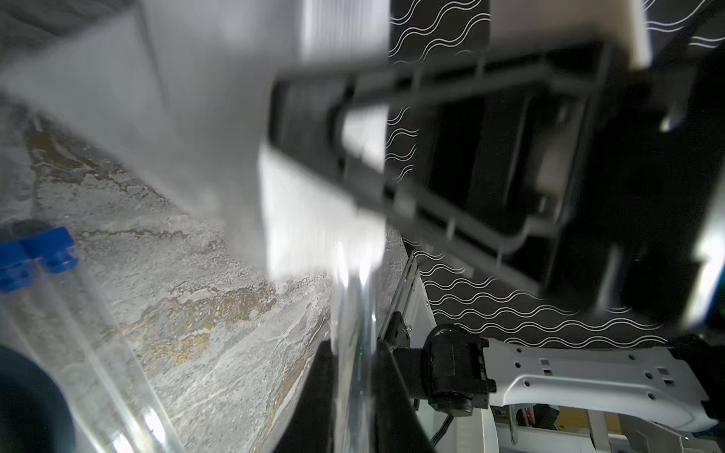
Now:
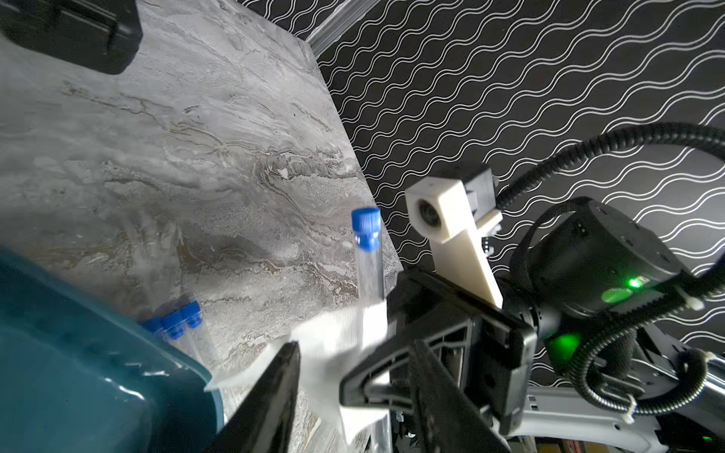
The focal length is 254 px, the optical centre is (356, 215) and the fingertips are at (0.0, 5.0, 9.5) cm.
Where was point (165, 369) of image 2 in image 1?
out of view
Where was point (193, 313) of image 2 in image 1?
[56, 248]
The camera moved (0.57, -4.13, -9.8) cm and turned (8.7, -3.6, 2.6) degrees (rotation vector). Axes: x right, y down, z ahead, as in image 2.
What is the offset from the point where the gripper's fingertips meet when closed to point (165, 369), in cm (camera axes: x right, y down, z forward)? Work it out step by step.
In image 1: out of view, so can't triangulate
Depth by eye ~ 18.1 cm
Right of the camera ~ -13.7 cm
Down from the camera ~ 10.3 cm
From the fingertips = (right, down, depth) - fingertips = (-13.7, 10.3, 18.1) - (0.0, 5.0, 9.5) = (-13.7, 5.3, 8.6) cm
Between the fingers? no
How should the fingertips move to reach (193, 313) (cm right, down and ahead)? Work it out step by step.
In image 1: (56, 248)
Lens distortion: small
Corrected for the turn = (56, 248) rotated by (-8.7, 3.6, -2.6) degrees = (85, 298)
Shift in x = 85 - 193 = -108 px
Pixels from centre = 85 - 356 = -271 px
Depth = (focal length * move right - pixels from centre * move ahead) / shift = (254 * 0.57 - (-271) * (-9.8)) / (-108) = (144.78 - 2655.8) / (-108) = -2511.02 / (-108) = 23.3 cm
Right of the camera ~ -15.0 cm
Down from the camera ~ 8.5 cm
From the fingertips = (right, down, depth) - fingertips = (-15.0, 8.5, 23.3) - (0.0, 5.0, 9.5) = (-15.0, 3.5, 13.8) cm
Between the fingers? no
